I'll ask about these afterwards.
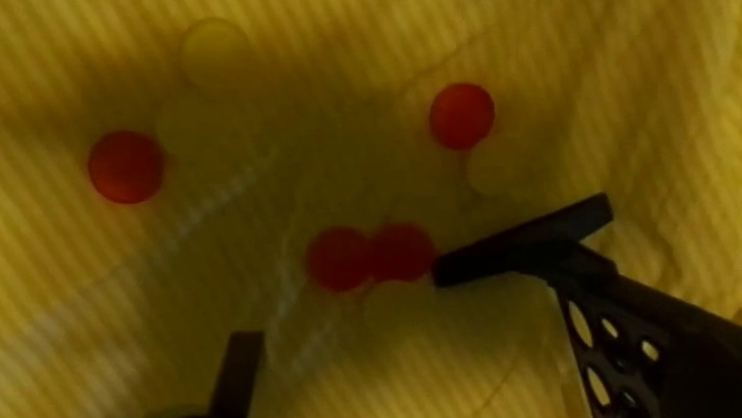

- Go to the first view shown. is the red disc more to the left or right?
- left
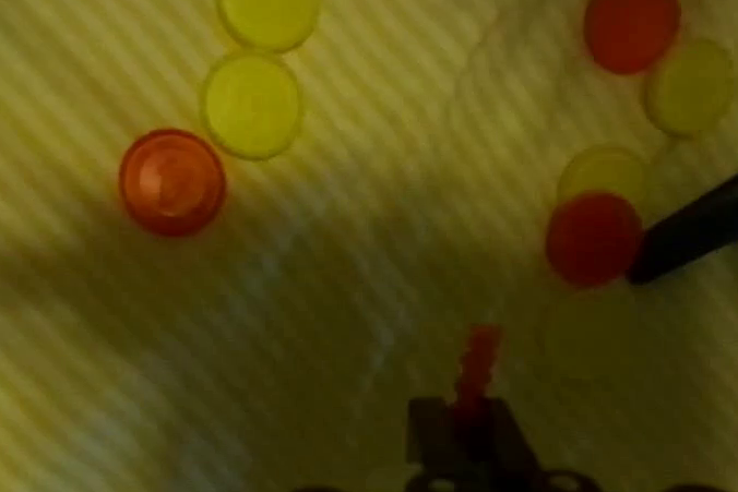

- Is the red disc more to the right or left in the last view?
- right
